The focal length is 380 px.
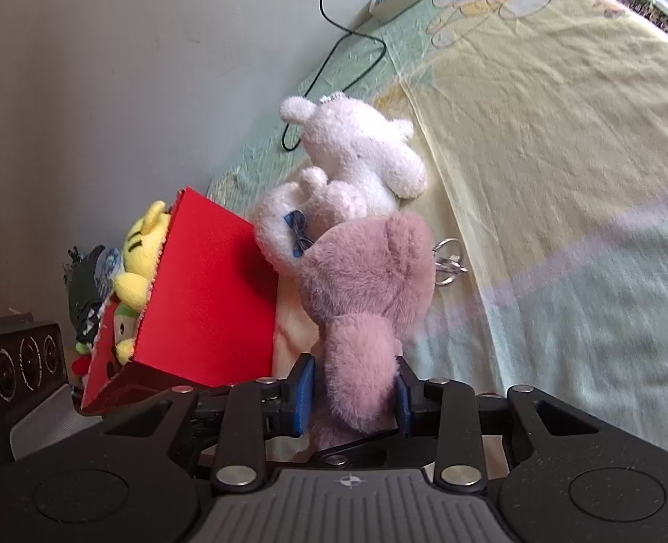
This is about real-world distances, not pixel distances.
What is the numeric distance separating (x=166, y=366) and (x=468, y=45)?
402 mm

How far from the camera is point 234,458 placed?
62 millimetres

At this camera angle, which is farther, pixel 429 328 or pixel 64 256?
pixel 64 256

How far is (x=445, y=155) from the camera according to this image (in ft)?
0.935

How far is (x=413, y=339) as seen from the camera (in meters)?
0.236

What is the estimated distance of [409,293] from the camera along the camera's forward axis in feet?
0.478

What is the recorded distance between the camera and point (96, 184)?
862 mm

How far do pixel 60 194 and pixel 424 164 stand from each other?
3.457 feet

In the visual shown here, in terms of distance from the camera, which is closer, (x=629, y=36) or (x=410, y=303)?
(x=410, y=303)

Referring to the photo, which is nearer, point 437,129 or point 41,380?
point 41,380

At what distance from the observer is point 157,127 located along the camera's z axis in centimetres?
74.6

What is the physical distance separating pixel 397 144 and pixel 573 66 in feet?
0.509

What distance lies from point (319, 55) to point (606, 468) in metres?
0.733

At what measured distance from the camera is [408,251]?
145 mm

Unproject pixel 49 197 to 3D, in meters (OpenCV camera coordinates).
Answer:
(-0.841, -0.215, 0.886)

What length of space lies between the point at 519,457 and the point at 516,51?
326 mm

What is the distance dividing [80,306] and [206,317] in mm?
786

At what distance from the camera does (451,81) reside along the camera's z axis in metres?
0.320

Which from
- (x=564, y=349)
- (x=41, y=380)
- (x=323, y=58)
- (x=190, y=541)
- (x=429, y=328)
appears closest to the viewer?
(x=190, y=541)

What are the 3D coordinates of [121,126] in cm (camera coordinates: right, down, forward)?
(-48.9, -32.7, 73.5)

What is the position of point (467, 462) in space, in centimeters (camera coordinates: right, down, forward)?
(2.3, 3.4, 5.9)

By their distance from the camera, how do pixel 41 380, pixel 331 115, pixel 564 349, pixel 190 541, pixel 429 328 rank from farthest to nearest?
pixel 331 115 > pixel 429 328 > pixel 564 349 > pixel 41 380 > pixel 190 541

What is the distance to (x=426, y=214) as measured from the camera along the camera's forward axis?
275 mm
